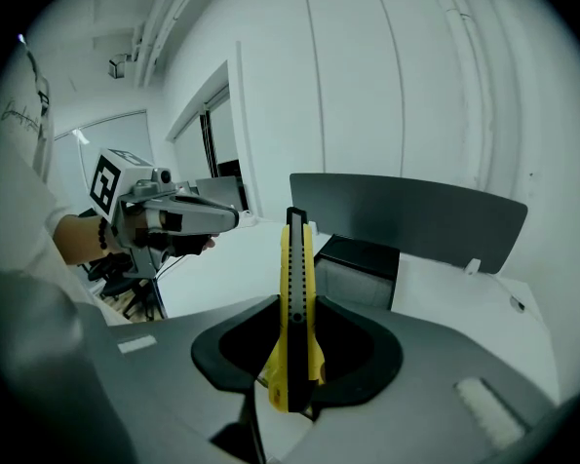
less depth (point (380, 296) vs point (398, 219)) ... point (380, 296)
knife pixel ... (294, 299)
